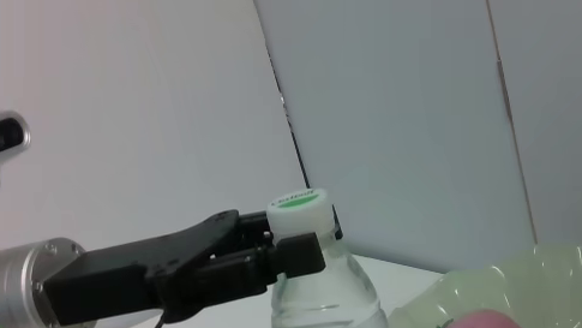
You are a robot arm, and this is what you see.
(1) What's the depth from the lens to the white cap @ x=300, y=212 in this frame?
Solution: 35.4cm.
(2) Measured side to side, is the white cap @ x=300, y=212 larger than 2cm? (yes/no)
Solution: Yes.
